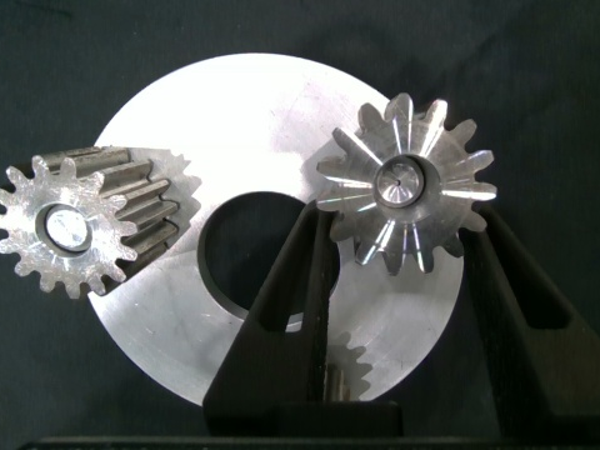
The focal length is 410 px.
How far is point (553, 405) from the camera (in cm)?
6.4
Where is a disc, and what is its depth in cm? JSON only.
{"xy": [244, 111], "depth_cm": 12.5}
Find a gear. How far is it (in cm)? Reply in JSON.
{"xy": [403, 193], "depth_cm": 9.6}
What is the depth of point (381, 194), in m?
0.10
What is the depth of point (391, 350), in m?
0.14
